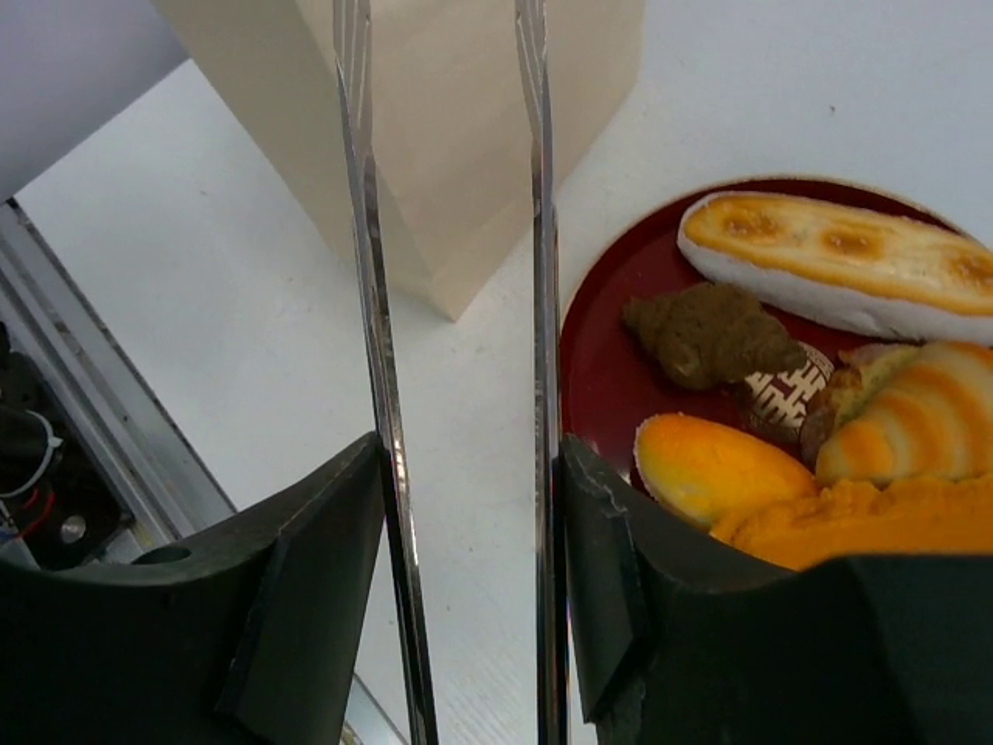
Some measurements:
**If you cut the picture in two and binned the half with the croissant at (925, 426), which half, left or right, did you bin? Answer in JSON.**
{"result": "right"}

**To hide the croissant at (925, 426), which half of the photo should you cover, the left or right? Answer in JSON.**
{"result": "right"}

